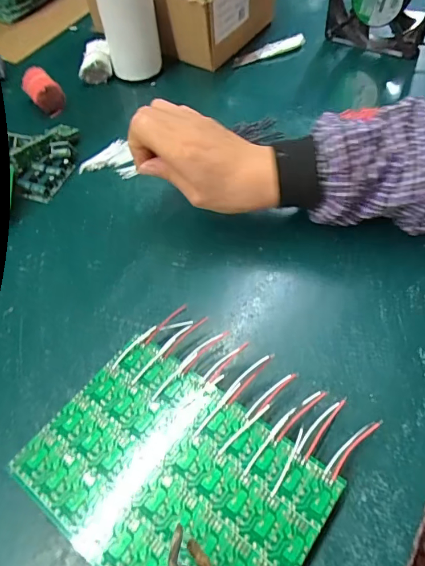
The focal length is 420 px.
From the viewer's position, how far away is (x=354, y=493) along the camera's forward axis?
9.75 inches

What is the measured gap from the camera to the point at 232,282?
347 millimetres

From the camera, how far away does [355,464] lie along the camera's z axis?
0.842 feet

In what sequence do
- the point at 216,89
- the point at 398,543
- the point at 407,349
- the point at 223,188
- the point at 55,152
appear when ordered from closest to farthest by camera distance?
1. the point at 398,543
2. the point at 407,349
3. the point at 223,188
4. the point at 55,152
5. the point at 216,89

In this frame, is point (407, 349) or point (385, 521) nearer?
point (385, 521)

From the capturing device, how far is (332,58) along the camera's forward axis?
552mm

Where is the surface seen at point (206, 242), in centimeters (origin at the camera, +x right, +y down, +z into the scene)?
(-0.5, -3.7, 37.4)

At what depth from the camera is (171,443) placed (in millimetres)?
259

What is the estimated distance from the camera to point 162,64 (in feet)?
1.81

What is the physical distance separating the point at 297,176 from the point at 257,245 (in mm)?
70

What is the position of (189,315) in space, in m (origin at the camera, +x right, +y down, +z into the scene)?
(-0.017, 0.025, 0.323)

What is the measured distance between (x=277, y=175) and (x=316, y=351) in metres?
0.14

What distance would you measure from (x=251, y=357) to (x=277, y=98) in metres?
0.34

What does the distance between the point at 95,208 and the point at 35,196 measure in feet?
0.21

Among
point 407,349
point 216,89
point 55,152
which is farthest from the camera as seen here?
point 216,89

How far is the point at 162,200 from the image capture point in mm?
405

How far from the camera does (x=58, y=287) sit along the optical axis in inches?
13.90

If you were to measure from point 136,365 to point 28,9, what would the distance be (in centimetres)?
63.3

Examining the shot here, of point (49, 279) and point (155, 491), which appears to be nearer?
point (155, 491)

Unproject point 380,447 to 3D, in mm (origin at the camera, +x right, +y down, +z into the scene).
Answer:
(106, 103, 261)

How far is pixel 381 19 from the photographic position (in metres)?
0.51

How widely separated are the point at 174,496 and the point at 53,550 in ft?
0.25

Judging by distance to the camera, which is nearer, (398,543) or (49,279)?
(398,543)
